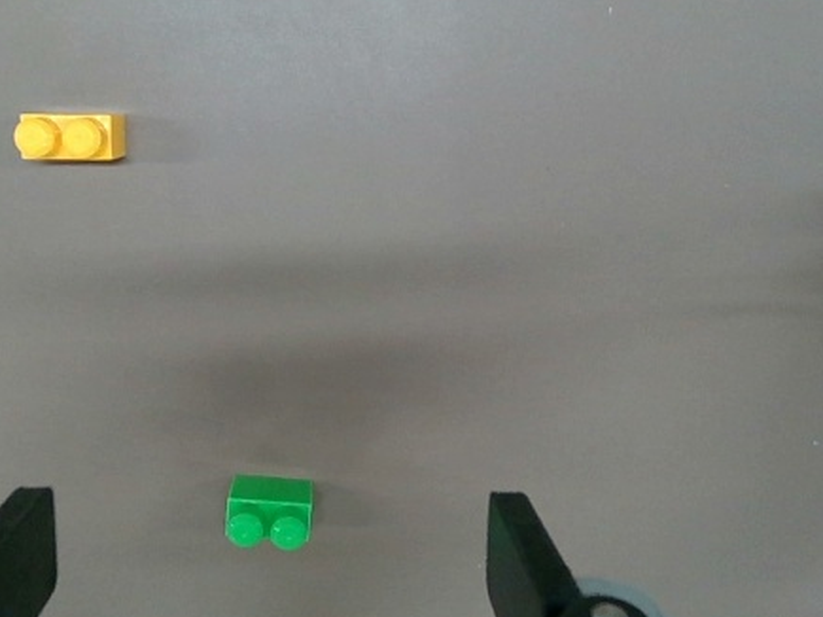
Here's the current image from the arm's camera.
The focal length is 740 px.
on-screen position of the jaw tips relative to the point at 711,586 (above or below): above
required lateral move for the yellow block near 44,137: left
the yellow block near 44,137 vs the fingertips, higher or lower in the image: higher
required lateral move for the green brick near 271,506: left
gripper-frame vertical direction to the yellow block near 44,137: up
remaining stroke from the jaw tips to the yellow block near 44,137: 33.0 cm
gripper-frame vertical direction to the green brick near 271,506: down
